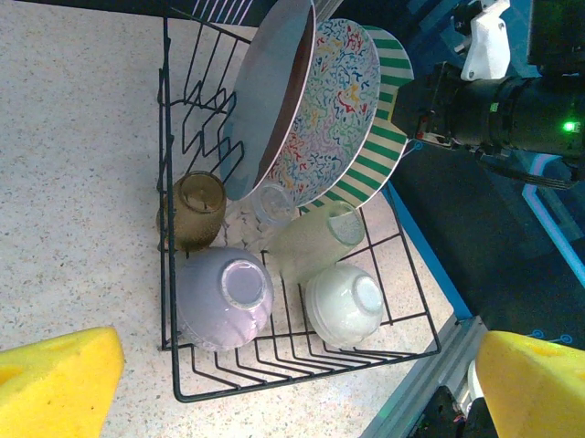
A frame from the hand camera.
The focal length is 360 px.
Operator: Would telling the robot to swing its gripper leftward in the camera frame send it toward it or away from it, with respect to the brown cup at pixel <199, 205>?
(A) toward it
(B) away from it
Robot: (A) toward it
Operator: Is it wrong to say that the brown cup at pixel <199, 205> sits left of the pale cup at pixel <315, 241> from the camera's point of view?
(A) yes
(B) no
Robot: (B) no
